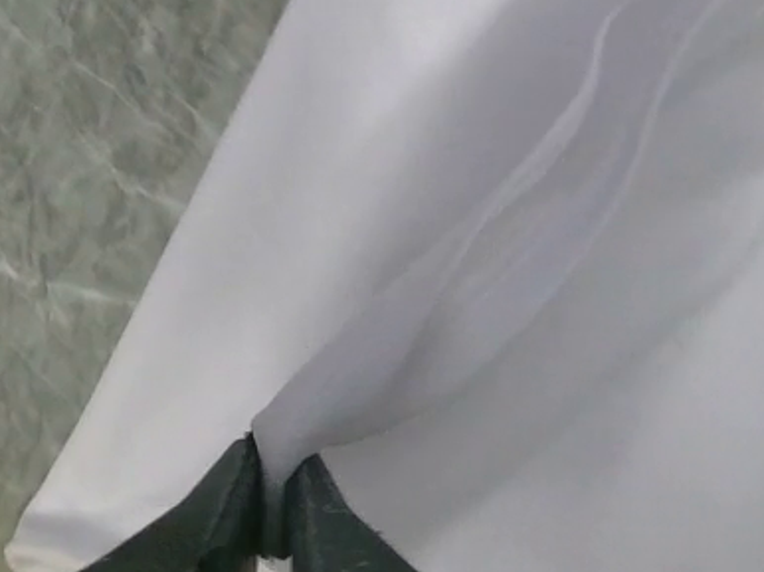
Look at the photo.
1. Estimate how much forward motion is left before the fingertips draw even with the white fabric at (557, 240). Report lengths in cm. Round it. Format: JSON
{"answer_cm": 8}
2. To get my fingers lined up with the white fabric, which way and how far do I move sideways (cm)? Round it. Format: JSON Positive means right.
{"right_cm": 7}
